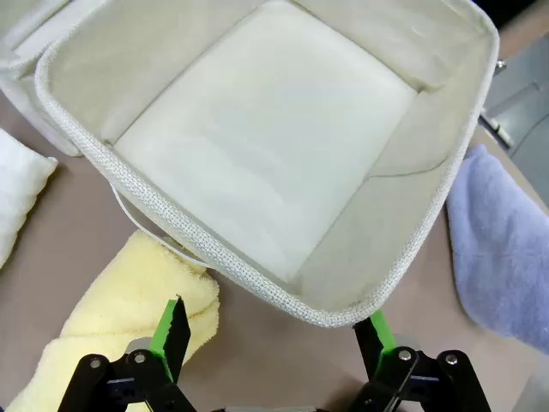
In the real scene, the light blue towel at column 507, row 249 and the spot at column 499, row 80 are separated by 1.789 m, point to point.
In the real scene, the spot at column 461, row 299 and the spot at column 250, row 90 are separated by 0.292 m, point to point.
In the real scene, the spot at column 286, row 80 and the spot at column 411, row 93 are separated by 0.140 m, point to point.
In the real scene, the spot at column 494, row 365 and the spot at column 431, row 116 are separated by 0.292 m, point to point.
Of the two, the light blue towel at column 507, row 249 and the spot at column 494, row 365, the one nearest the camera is the light blue towel at column 507, row 249.
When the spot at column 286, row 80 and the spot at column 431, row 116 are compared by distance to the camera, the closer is the spot at column 431, row 116.
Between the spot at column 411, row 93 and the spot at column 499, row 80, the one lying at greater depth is the spot at column 499, row 80.
